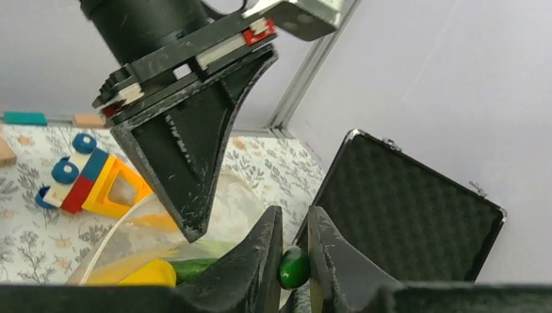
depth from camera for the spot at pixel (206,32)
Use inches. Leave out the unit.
8.3
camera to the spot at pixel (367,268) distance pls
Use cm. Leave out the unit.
8.7
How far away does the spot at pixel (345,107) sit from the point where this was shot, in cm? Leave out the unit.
87.7
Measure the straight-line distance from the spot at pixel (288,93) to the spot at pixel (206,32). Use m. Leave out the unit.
0.764
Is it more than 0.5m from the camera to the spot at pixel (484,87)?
Yes
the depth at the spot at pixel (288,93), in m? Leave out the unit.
0.967
